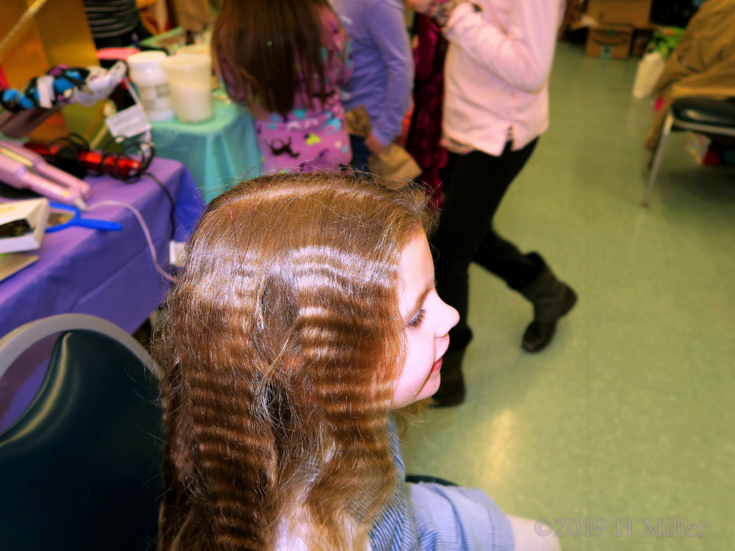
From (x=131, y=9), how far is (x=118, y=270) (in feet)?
4.53

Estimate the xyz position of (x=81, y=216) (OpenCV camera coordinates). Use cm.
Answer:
(-64, -13, 122)

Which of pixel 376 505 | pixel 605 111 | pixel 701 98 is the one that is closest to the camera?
pixel 376 505

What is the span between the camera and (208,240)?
562mm

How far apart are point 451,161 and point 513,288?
1.94 ft

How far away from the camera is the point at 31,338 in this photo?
0.70 metres

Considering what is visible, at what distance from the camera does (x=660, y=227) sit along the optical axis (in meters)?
2.36

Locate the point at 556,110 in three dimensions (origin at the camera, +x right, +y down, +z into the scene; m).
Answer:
(1.20, -1.05, 3.42)

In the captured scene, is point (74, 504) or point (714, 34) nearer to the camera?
point (74, 504)

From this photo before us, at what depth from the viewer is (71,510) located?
651 mm

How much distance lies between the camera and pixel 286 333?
0.54m

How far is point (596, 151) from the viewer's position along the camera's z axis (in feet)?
9.77

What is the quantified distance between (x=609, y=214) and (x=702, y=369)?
957 millimetres

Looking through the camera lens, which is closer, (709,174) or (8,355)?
(8,355)

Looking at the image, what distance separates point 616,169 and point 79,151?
8.15 ft

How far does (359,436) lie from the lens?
0.59 meters

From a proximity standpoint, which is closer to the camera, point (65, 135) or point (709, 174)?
point (65, 135)

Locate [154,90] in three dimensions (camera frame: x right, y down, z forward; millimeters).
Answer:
(-662, -576, 1698)

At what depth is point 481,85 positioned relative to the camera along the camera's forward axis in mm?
1215

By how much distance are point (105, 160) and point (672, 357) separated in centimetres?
178

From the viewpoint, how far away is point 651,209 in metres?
2.49

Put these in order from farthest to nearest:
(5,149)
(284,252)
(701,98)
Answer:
1. (701,98)
2. (5,149)
3. (284,252)

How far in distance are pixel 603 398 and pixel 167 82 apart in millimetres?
1660
